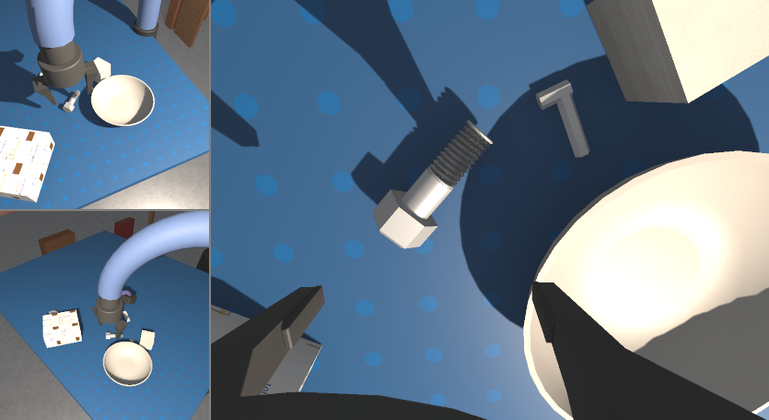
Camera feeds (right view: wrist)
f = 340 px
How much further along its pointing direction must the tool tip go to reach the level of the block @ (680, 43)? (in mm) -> 15 millimeters
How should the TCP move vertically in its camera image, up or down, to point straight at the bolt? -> up
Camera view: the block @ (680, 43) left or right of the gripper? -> right
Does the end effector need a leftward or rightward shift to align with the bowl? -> right
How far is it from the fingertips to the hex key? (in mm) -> 102 millimeters
